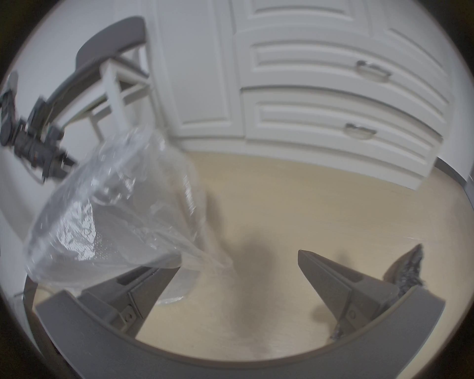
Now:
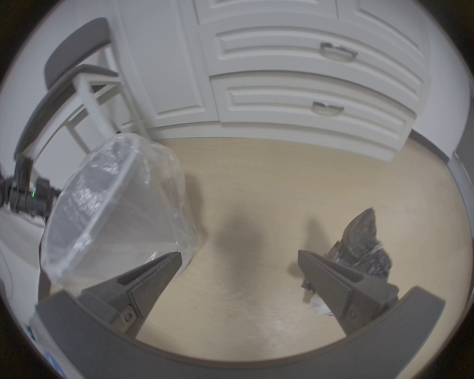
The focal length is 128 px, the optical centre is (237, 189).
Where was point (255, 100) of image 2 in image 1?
[286, 117]
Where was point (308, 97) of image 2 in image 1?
[340, 117]
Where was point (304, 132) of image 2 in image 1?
[333, 156]
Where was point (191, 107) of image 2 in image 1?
[217, 120]
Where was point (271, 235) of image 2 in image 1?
[297, 272]
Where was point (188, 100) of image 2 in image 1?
[215, 112]
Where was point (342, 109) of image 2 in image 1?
[375, 132]
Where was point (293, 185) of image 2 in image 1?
[323, 214]
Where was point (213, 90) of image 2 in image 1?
[243, 103]
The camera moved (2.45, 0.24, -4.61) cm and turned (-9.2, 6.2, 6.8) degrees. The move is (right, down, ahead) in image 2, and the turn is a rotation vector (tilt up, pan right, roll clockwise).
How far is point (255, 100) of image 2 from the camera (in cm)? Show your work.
In image 1: (286, 117)
Lens distortion: too large to triangulate
Depth ≈ 38.3 cm
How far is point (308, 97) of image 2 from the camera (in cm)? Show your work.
In image 1: (340, 117)
Lens distortion: too large to triangulate
Depth ≈ 32.2 cm
